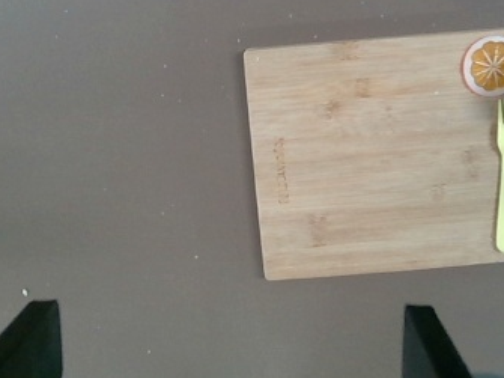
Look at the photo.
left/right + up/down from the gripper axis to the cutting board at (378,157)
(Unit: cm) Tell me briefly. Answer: Shift 11.5 centimetres to the right and 3.7 centimetres down.
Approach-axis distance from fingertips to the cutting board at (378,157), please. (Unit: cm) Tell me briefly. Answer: 40.4 centimetres in the pointing direction.
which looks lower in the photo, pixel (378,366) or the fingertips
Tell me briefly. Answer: In the photo, pixel (378,366) appears lower than the fingertips.
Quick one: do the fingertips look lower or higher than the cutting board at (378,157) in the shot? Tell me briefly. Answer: In the shot, the fingertips appear lower than the cutting board at (378,157).
